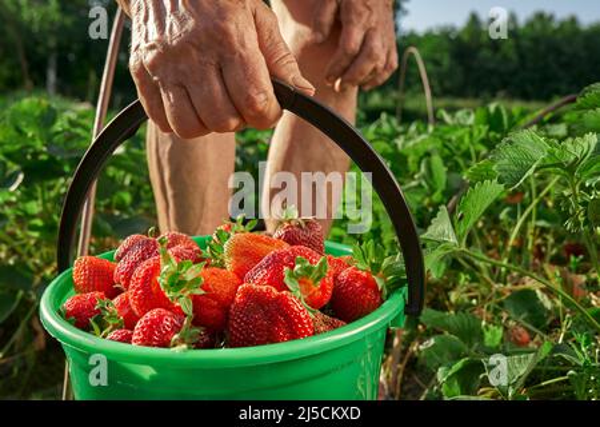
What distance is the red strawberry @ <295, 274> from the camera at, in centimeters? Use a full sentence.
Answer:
The red strawberry @ <295, 274> lies at roughly 75 centimeters from the camera.
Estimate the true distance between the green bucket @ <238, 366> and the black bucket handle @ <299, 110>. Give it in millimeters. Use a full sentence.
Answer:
The estimated distance from the black bucket handle @ <299, 110> to the green bucket @ <238, 366> is 168 millimeters.
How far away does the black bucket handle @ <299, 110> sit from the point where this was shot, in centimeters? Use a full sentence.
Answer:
The black bucket handle @ <299, 110> lies at roughly 75 centimeters from the camera.
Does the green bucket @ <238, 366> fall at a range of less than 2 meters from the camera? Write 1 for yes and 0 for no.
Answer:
1
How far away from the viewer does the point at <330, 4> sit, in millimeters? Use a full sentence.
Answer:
In camera coordinates, the point at <330, 4> has a depth of 1074 millimeters.
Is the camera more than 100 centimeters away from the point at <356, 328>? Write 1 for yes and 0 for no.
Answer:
0
